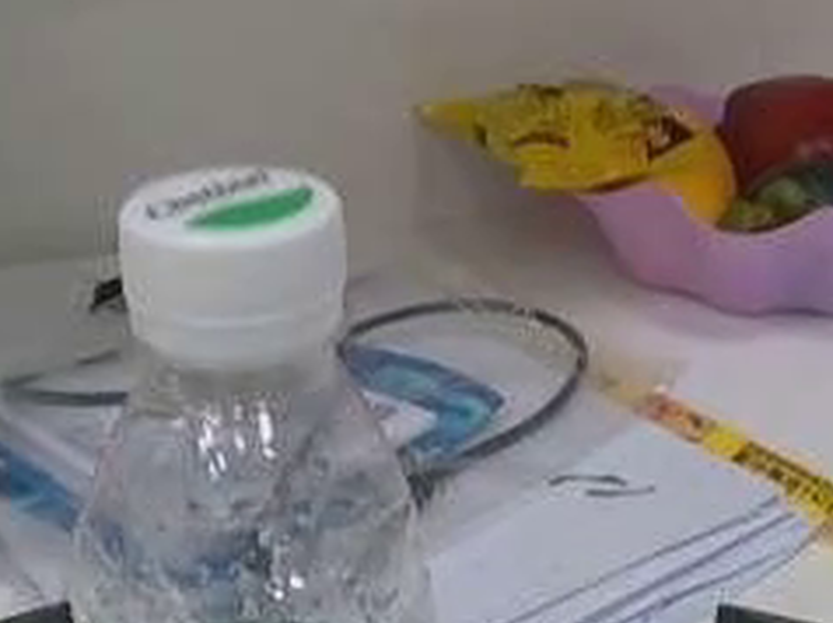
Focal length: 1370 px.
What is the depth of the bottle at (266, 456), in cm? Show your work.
Real size ≈ 4.8 cm
Edges: (99, 456), (397, 456)
Size in pixels = 397 - 99 = 298 px
Depth = focal length * real size / size in pixels = 1370 * 4.8 / 298 = 22.1 cm
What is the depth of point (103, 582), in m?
0.218
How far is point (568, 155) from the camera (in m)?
0.572
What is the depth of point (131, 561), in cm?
21.5
